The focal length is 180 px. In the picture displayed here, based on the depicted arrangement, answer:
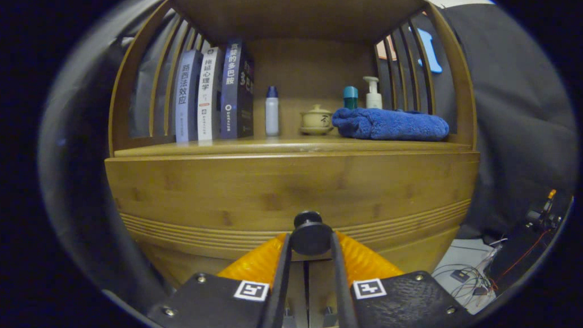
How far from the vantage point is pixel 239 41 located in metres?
0.316

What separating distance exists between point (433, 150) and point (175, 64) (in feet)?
1.645

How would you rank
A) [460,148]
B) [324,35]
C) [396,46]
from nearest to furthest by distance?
[460,148]
[396,46]
[324,35]

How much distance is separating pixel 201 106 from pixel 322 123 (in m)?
0.276

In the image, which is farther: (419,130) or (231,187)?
(419,130)

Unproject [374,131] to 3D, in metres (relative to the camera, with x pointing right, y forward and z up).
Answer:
(0.110, 0.227, 0.051)

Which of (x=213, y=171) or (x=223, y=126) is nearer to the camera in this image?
(x=213, y=171)

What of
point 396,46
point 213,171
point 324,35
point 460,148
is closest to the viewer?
point 213,171

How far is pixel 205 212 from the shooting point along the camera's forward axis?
17.2cm

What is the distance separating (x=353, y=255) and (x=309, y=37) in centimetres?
64.0

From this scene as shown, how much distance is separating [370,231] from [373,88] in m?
0.416

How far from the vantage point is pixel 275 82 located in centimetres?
48.7

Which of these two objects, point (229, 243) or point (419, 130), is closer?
point (229, 243)

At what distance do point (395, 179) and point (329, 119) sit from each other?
0.900ft

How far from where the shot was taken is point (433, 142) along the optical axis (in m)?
0.218

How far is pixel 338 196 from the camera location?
173mm

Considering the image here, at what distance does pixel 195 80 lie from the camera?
0.332 m

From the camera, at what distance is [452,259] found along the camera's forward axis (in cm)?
54.2

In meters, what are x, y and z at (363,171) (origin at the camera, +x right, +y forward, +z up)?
(0.070, 0.170, -0.009)

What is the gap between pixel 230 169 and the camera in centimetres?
16.5

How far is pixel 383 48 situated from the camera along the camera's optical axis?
42.7cm

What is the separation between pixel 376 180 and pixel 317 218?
0.073 metres

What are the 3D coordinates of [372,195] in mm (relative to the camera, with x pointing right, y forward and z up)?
(83, 175, -38)
